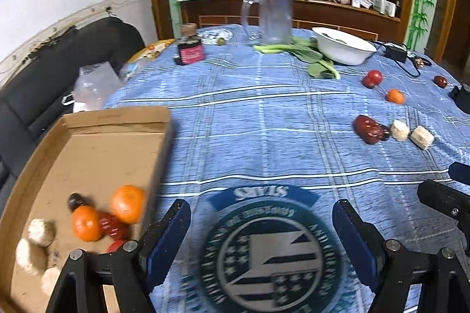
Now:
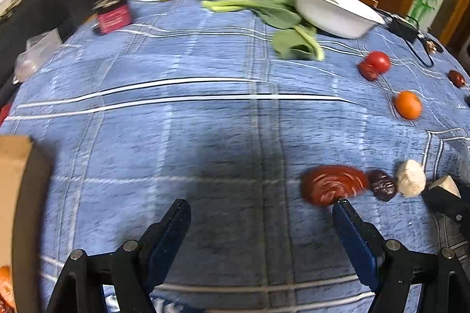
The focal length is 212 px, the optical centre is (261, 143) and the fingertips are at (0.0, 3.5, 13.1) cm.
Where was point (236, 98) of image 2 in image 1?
[299, 94]
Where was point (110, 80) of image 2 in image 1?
[219, 86]
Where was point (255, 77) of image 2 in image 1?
[306, 86]
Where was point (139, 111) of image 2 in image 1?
[241, 103]
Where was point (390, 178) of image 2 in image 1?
[384, 126]
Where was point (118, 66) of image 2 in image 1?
[220, 79]
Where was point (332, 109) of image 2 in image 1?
[348, 98]
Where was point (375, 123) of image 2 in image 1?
[371, 102]
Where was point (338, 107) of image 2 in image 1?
[351, 96]
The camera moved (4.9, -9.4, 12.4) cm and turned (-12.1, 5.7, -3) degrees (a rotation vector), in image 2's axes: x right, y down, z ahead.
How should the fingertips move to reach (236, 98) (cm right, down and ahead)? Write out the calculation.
Same point in image 1: (299, 94)
Lens distortion: small
Corrected for the turn = (299, 94) rotated by (12.1, -5.7, 3) degrees = (283, 46)
Parallax in y = 46 - 98 = -52 px
Pixels from centre = 46 - 143 = -97 px
Depth = (focal length · move down - pixels from centre · move ahead) / parallax = (212 · (-9.4) - (-97) · 12.4) / (-52) = (-1992.8 - (-1202.8)) / (-52) = -790 / (-52) = 15.2 cm
Right of the camera = (x - centre x) · depth / focal length = (236 - 261) · 15.2 / 212 = -1.8 cm
Down from the camera = (y - centre y) · depth / focal length = (98 - 143) · 15.2 / 212 = -3.2 cm
Offset = (right, down, depth) - fingertips = (-1.8, -3.2, 15.2) - (0.0, 3.5, 13.1) = (-1.8, -6.7, 2.1) cm
Between the fingers? no
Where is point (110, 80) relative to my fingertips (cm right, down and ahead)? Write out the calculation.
Same point in image 1: (219, 86)
Lens distortion: too large to triangulate
Depth ≈ 15.1 cm
Right of the camera ≈ -13.8 cm
Down from the camera ≈ -5.8 cm
Offset = (right, down, depth) - fingertips = (-13.8, -5.8, 15.1) - (0.0, 3.5, 13.1) = (-13.8, -9.3, 2.0) cm
Between the fingers? no
